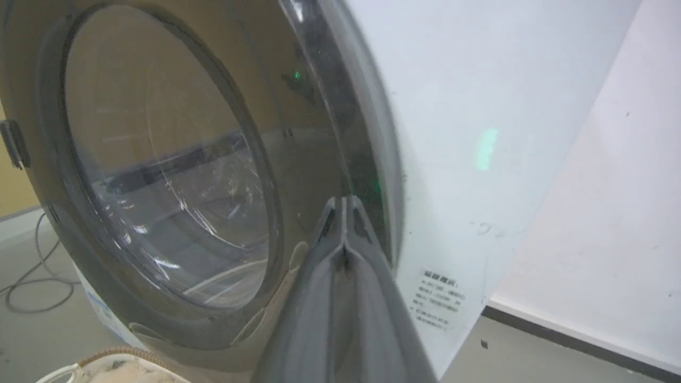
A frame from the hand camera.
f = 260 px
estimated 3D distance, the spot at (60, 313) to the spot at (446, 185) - 86.7 cm
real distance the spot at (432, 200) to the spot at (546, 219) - 63.7 cm
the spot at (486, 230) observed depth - 13.9 cm
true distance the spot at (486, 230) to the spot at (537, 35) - 9.3 cm
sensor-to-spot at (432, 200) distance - 14.4 cm
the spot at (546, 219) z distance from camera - 60.1 cm
